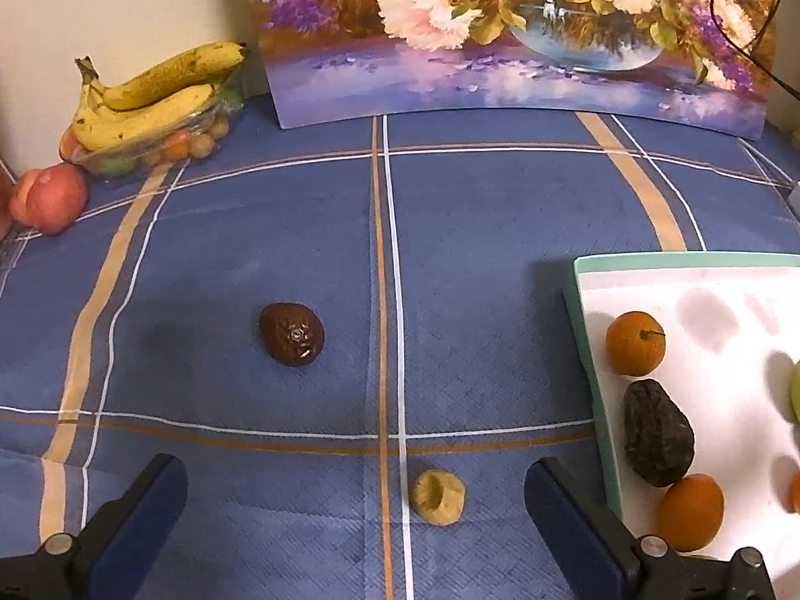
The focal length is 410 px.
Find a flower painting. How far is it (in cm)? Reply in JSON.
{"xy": [512, 3], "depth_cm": 24.1}
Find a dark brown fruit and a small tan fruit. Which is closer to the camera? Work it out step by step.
Dark brown fruit: at (291, 333), depth ≈ 21.0 cm
Small tan fruit: at (437, 496), depth ≈ 16.3 cm
Comparison: 16.3 < 21.0
Closer: small tan fruit
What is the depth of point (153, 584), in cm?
17.5
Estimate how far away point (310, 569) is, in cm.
17.2
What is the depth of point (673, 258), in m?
0.190
